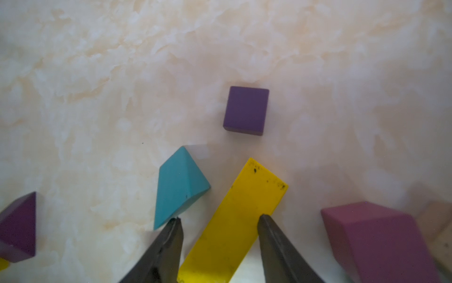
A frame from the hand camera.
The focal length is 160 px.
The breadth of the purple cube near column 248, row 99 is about three centimetres.
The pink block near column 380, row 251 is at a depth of seven centimetres.
